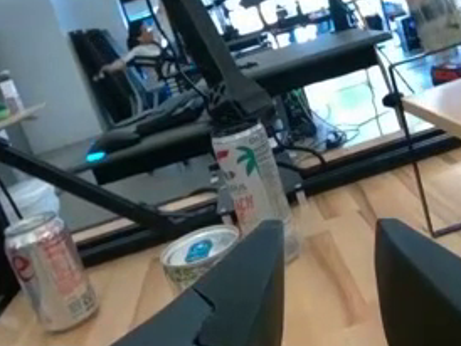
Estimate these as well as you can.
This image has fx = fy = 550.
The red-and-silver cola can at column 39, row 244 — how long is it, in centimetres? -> 12.6
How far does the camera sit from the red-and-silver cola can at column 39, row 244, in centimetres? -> 55.8
